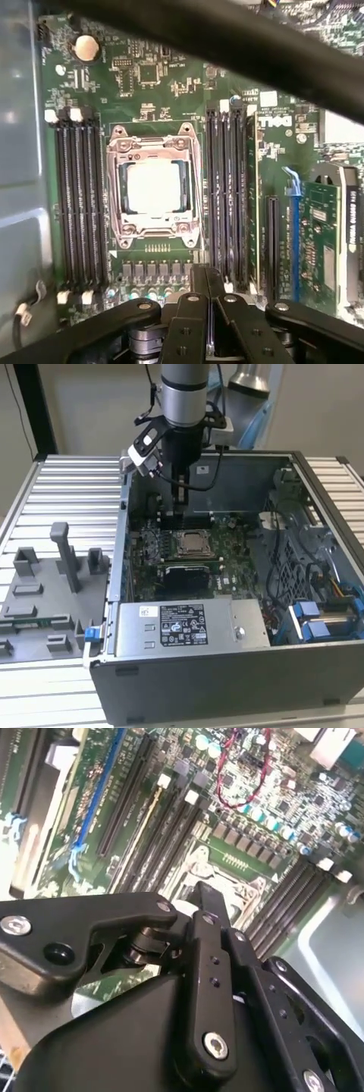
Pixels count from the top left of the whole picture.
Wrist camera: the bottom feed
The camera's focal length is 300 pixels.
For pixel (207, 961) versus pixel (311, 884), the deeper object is pixel (311, 884).
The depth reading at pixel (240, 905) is 25.0 cm.
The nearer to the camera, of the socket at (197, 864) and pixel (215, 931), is pixel (215, 931).
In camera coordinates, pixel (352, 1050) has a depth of 8.5 cm.
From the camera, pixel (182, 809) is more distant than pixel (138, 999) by 14.3 cm.
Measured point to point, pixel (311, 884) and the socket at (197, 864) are 9.7 cm apart.
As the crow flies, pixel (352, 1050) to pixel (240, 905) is 17.1 cm.
